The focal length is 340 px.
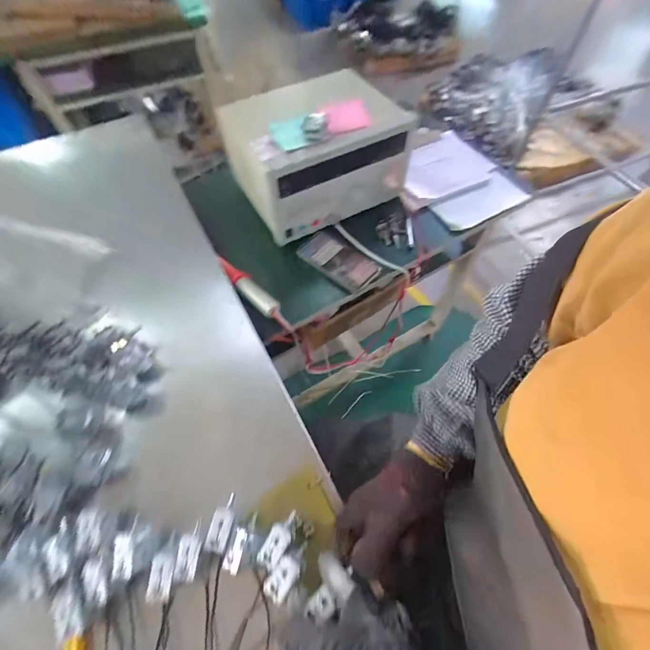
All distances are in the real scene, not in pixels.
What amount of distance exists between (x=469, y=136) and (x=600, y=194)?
826 millimetres

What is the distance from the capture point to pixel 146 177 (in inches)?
47.70

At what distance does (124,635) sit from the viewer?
1.222 feet

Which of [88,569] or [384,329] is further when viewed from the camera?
[384,329]

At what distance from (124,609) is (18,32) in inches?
73.71

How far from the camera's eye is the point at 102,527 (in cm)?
37.7

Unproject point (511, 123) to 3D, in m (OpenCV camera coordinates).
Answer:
(1.012, -1.097, 1.825)

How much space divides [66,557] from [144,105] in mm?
1928

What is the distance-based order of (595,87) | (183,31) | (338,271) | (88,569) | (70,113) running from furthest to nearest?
(595,87)
(70,113)
(183,31)
(338,271)
(88,569)

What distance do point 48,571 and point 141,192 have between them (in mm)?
1247

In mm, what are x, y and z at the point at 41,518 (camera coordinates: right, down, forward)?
(-339, 231, 401)

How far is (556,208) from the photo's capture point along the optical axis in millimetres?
1822

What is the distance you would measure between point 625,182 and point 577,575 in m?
2.43

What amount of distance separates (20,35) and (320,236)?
152.4 centimetres

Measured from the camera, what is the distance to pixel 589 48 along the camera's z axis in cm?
171.8

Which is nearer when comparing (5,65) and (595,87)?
(5,65)

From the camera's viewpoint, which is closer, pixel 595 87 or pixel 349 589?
pixel 349 589

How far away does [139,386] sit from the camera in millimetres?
495

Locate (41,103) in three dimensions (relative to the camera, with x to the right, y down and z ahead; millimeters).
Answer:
(-1232, -964, 1459)

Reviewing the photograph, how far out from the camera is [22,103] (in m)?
1.44

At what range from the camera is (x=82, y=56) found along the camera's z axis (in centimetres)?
135.2

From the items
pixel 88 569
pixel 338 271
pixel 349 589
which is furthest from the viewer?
pixel 338 271

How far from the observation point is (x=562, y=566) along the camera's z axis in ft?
0.64
